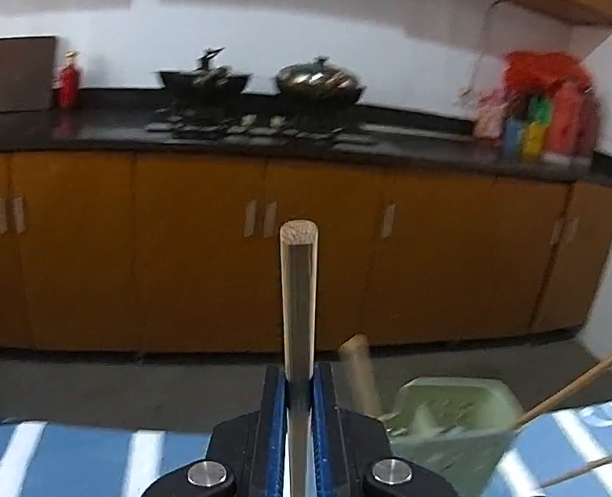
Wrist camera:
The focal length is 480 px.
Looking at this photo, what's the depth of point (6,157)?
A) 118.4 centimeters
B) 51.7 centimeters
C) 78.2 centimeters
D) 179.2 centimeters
A)
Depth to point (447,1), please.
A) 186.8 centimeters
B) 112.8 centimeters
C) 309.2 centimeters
A)
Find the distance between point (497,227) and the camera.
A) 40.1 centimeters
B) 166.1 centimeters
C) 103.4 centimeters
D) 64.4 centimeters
B)
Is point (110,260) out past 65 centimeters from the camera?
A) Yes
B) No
A)
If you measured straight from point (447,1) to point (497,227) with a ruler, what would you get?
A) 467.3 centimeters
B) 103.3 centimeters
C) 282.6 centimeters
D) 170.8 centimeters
B)
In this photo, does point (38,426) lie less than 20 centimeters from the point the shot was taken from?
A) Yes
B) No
B)
